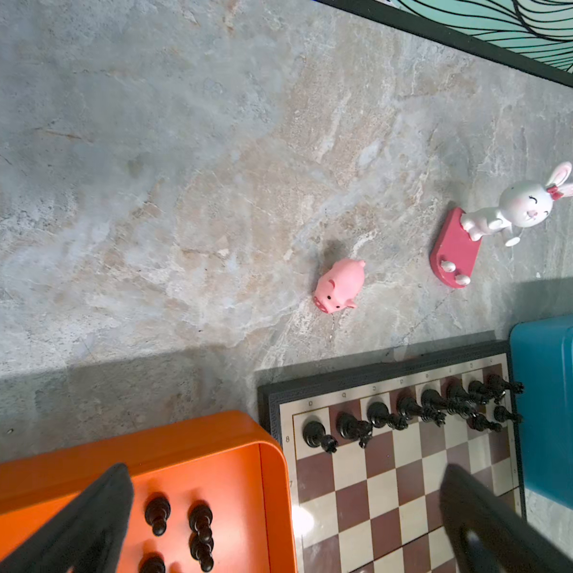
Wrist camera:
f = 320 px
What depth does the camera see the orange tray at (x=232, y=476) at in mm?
232 millimetres
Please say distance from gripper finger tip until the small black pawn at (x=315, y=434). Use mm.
150 millimetres
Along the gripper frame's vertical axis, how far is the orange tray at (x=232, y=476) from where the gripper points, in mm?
125 millimetres down
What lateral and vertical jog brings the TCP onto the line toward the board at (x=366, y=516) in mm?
68 millimetres to the right, then 182 millimetres down
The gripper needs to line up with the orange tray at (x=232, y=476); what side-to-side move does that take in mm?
36 millimetres to the left
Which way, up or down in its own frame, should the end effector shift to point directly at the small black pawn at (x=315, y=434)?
down
